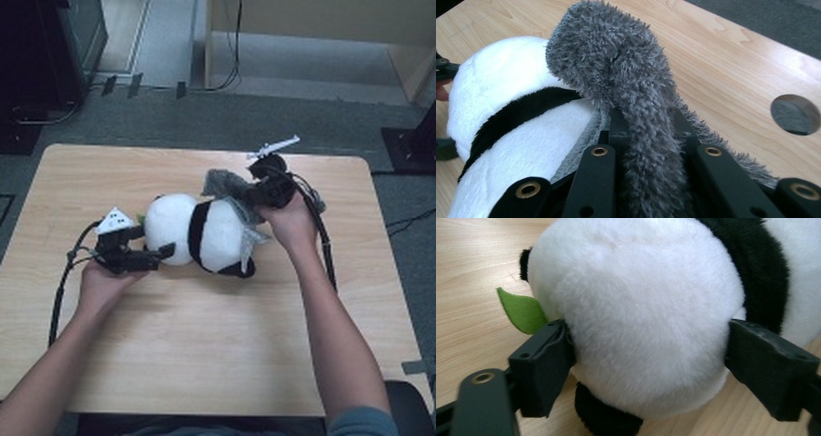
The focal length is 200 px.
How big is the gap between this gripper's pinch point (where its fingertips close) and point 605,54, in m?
0.042

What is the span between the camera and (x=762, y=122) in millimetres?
217

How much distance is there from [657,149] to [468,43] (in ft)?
1.292

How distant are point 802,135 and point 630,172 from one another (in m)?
0.226

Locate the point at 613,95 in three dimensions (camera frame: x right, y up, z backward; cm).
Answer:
(-0.7, 0.6, -9.6)

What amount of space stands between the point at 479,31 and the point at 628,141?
0.388 m

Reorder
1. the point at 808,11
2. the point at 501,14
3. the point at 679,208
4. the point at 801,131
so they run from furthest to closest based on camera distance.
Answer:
the point at 808,11 → the point at 501,14 → the point at 801,131 → the point at 679,208

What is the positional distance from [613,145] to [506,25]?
1.179 ft

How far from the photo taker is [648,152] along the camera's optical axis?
74mm

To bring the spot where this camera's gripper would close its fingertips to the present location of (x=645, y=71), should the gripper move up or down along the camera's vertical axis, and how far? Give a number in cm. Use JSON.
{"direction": "up", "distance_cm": 2.3}

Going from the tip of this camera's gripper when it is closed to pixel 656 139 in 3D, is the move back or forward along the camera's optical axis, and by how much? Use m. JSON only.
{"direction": "back", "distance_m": 0.037}

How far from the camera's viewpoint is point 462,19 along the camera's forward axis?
0.352 metres

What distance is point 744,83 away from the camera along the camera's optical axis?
0.785 feet

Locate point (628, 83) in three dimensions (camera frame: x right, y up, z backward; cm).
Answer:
(0.0, 1.1, -8.8)

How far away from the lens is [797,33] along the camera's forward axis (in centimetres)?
101.2

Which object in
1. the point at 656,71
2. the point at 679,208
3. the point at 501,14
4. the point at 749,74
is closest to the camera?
the point at 679,208

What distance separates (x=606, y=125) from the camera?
0.340 feet

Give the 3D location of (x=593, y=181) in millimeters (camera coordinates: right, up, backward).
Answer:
(-10, -21, -57)

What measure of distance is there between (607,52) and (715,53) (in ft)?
0.703

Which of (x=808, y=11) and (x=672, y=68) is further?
(x=808, y=11)

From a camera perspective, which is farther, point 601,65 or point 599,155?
point 601,65

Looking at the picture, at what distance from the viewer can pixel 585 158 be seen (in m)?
0.067

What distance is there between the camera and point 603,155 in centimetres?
6.9

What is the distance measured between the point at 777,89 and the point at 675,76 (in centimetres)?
12.0

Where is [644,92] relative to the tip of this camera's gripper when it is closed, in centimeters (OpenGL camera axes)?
(-0.2, 1.3, 2.8)

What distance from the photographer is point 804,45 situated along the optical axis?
0.977m

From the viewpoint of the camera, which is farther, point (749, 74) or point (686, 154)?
point (749, 74)
